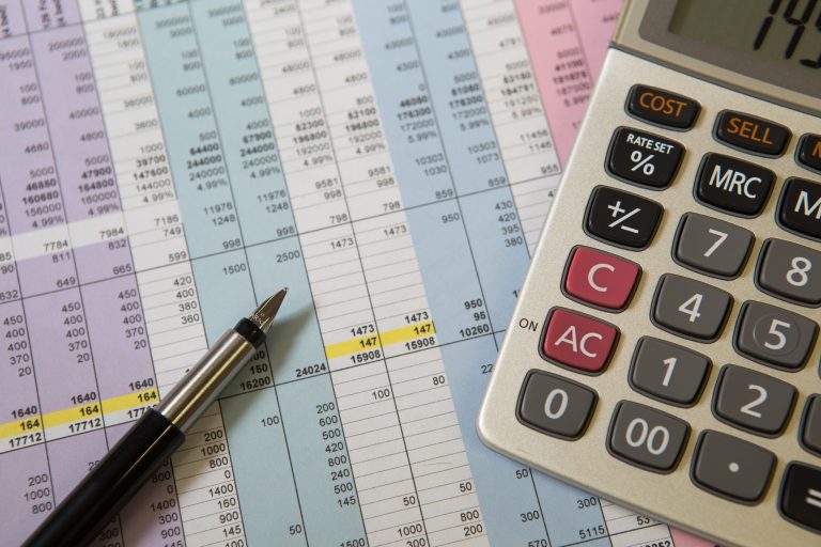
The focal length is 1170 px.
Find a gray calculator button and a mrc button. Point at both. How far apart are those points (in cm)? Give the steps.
Gray calculator button: at (754, 400), depth ≈ 21.3 cm
Mrc button: at (733, 185), depth ≈ 22.3 cm
Gap in the image plane ≈ 4.0 cm
Depth gap = 22.3 − 21.3 = 1.0 cm
Straight-line distance = √(gap in the image plane² + depth gap²) = √(4.0² + 1.0²) = 4.1 cm
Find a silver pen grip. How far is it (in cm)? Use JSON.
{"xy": [205, 380], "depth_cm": 22.4}
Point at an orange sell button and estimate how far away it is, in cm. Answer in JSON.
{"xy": [752, 134], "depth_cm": 22.5}
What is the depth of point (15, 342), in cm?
23.3
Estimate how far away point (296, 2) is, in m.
0.257
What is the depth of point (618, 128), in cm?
22.8
